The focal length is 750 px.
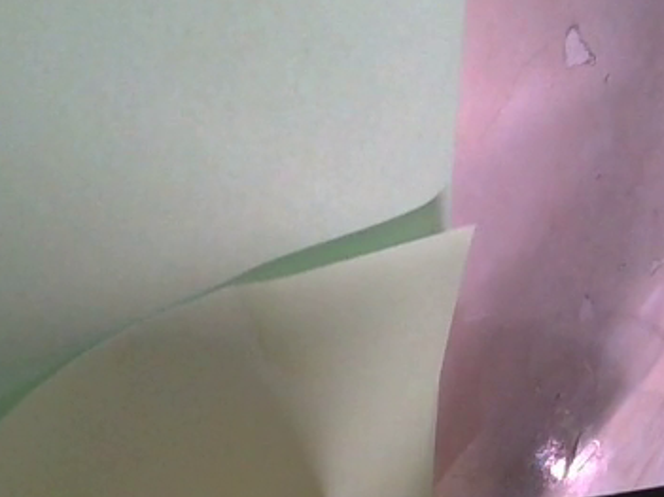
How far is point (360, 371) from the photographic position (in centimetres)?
8.9

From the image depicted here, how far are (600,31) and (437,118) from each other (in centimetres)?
4.5

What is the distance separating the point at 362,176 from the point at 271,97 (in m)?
0.016

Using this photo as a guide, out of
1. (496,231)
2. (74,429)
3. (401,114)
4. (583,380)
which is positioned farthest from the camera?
(583,380)

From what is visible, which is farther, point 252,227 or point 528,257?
point 528,257

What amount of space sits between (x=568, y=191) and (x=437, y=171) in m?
0.042

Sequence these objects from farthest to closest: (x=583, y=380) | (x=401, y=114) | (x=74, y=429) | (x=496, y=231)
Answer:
(x=583, y=380), (x=496, y=231), (x=401, y=114), (x=74, y=429)

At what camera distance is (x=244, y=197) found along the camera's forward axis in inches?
2.71

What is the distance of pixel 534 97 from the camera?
107 mm

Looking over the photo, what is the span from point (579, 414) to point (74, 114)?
13.7cm

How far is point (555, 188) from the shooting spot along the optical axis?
12.0 centimetres

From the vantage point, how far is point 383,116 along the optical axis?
0.081m

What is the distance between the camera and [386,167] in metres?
0.084

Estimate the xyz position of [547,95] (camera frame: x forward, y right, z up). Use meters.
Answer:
(0.110, 0.031, 0.022)

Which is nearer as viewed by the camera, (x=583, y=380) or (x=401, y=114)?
(x=401, y=114)

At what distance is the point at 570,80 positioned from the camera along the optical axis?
115 millimetres

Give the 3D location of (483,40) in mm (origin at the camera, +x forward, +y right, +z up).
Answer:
(93, 19, 25)

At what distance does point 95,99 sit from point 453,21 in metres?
0.047

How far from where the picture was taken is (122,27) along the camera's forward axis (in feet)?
0.182

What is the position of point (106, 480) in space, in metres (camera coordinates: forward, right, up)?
(0.064, -0.020, -0.021)

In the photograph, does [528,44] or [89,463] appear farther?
[528,44]

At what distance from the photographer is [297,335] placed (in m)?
0.078

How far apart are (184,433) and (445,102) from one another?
0.049m
